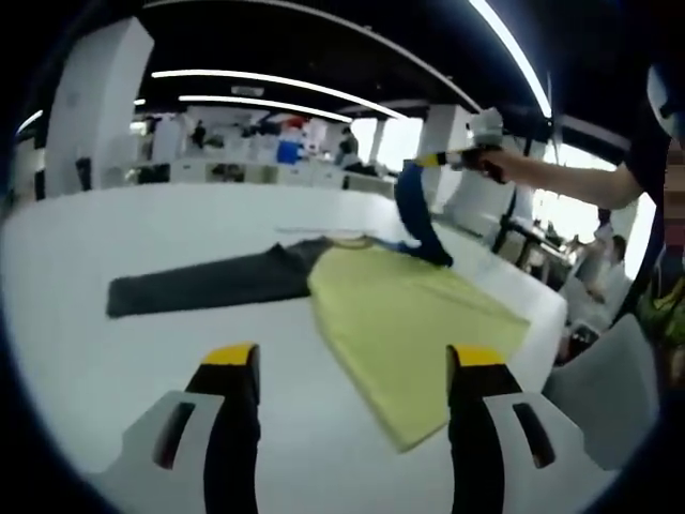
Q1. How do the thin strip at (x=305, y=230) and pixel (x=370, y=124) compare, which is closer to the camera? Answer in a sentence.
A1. The thin strip at (x=305, y=230) is the nearer one.

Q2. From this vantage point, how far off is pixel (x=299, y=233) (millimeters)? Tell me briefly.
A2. Somewhere near 528 millimeters.

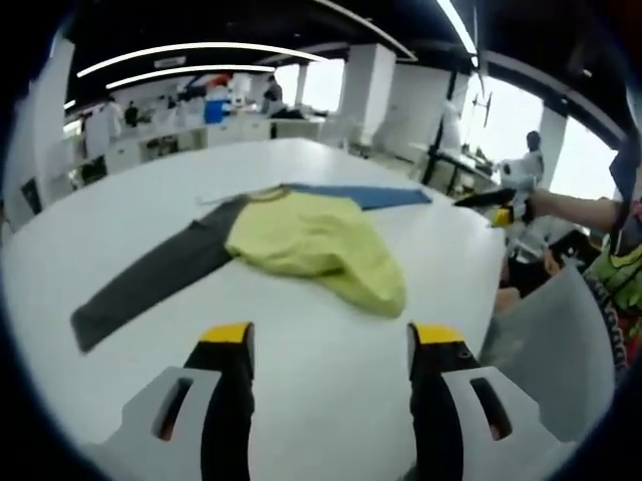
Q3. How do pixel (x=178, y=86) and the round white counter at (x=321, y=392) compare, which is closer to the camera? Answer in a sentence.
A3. The round white counter at (x=321, y=392) is the nearer one.

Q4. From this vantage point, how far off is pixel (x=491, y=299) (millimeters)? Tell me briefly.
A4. Somewhere near 297 millimeters.

